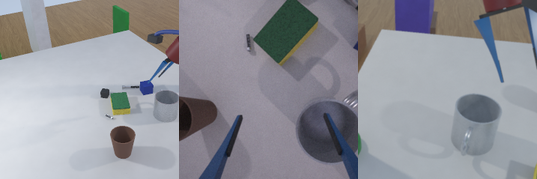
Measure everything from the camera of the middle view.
Input: Depth estimate for the bolt at column 248, row 43, please. [cm] Number only.
Output: 31.8
Input: The cup at column 181, row 116 and the sponge at column 287, row 31: which one is nearer to the camera?
Output: sponge
Input: Give the 3D distance separating the mug at column 318, row 131 and the bolt at column 248, row 43. [cm] Number only.
Output: 22.8
Input: Estimate depth: the spot at pixel column 316, row 156. [cm] Number only.
Output: 21.4
Input: Where along the depth axis is the spot at pixel column 256, row 119, counting from the camera, in cm? Number only.
Output: 32.0
Input: whether the spot at pixel column 248, row 125 is farther from the viewer than the mug at column 318, row 131
Answer yes or no.
Output: Yes.
Input: From where this photo was taken, how far away is the spot at pixel column 217, row 75, in cm? Number only.
Output: 34.7
Input: What distance separates the spot at pixel column 273, row 169 from the camera, in cm? Number only.
Output: 30.9
